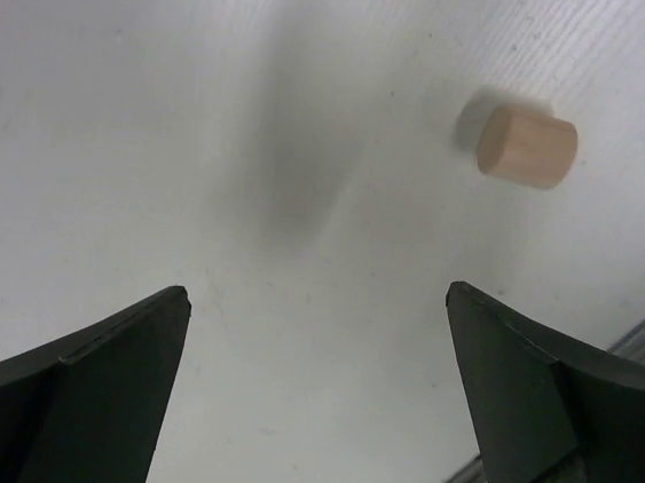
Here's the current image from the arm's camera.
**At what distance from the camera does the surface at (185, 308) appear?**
~14.8 centimetres.

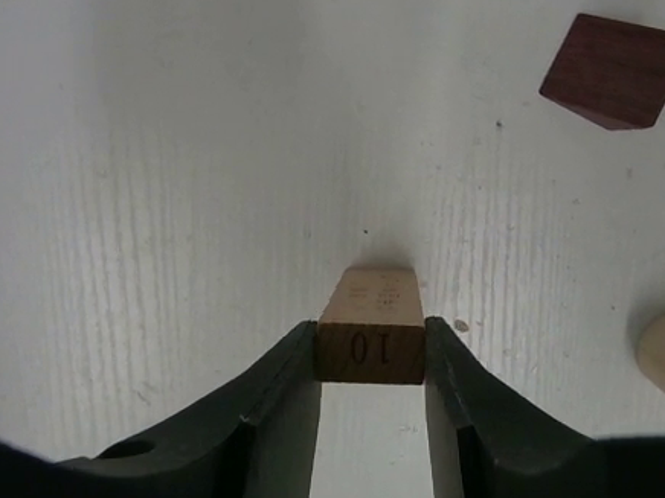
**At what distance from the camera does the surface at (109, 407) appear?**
~22.1 centimetres.

